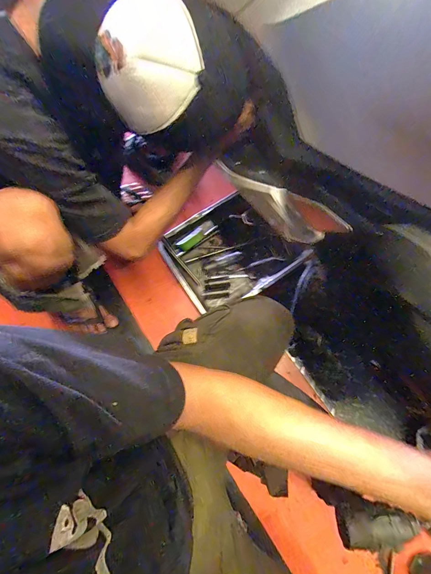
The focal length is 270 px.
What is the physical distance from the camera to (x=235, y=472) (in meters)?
0.678

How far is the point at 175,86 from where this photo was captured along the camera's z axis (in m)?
0.389

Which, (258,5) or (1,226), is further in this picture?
(258,5)

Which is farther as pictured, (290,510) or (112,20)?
(290,510)

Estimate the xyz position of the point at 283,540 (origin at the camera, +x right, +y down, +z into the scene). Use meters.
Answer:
(0.161, 0.598, 0.630)

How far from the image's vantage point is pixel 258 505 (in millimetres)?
671

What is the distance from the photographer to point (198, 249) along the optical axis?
2.590ft

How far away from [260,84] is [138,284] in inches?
21.03

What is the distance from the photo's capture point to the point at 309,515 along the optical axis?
638 millimetres

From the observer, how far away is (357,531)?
0.458m

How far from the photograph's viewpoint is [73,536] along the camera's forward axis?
164 millimetres

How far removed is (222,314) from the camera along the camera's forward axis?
1.787 ft

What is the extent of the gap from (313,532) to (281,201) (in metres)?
0.746

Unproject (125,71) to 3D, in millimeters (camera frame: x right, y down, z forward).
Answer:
(-105, -251, 311)

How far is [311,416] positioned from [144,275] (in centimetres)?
56.2

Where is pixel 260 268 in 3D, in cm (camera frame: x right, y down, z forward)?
(13.4, -5.5, 79.8)

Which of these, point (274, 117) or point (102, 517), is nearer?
point (102, 517)

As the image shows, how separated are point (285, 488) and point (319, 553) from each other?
13.0cm

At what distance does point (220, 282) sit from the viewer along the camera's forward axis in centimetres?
78.1

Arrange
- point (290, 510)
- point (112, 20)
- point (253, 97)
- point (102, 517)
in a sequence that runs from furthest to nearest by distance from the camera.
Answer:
point (290, 510)
point (253, 97)
point (112, 20)
point (102, 517)

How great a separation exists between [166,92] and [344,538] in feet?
2.582

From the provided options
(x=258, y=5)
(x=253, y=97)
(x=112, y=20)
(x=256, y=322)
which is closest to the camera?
(x=112, y=20)

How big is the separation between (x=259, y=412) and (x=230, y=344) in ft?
0.795
